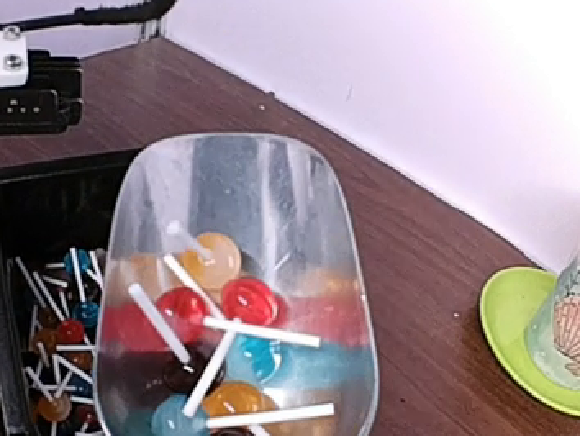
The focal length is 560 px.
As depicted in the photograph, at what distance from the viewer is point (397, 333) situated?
0.398m

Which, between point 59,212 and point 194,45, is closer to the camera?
point 59,212

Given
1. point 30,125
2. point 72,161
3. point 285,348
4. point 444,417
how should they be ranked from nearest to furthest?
1. point 285,348
2. point 30,125
3. point 72,161
4. point 444,417

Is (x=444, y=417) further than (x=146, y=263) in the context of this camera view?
Yes

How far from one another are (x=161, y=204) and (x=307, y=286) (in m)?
0.044

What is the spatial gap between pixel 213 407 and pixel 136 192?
2.35 inches

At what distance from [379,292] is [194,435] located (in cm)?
32.9

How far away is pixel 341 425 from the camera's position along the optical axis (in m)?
0.109

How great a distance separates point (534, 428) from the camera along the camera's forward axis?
0.355m

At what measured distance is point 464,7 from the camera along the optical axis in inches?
18.98

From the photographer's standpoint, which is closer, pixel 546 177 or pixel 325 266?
pixel 325 266

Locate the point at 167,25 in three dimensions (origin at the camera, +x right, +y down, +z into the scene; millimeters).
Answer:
(-166, -270, 733)

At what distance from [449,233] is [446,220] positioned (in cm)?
2.0

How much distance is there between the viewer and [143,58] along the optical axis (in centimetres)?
64.6

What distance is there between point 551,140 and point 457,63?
115mm

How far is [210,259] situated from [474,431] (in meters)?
0.283

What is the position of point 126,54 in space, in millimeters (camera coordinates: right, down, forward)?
(-198, -203, 645)

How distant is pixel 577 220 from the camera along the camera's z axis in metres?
0.487

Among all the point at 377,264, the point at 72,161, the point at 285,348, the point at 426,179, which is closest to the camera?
the point at 285,348

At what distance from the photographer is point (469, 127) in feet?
1.733

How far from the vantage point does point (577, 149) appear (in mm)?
465

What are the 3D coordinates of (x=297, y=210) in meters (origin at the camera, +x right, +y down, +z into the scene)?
(0.002, -0.002, 0.153)

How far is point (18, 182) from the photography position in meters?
0.234
